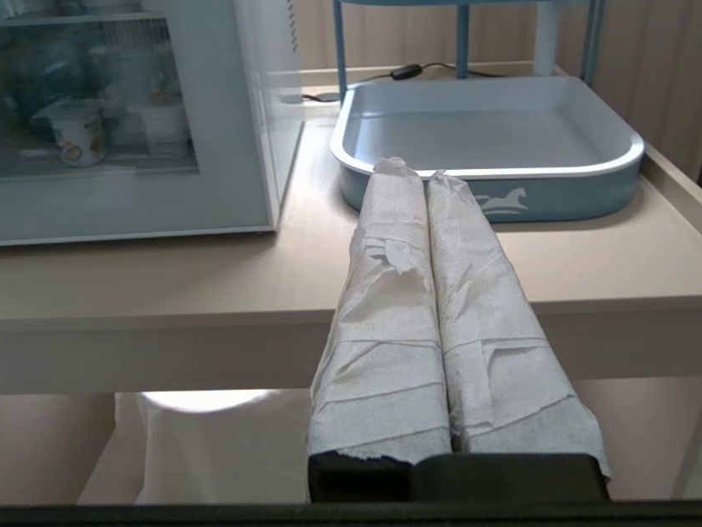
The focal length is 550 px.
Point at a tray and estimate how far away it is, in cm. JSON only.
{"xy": [525, 134], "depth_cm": 76.0}
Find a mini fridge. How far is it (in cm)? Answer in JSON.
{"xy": [155, 153], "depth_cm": 52.8}
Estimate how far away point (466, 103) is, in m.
0.834
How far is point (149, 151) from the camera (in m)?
0.530
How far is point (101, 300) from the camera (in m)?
0.479
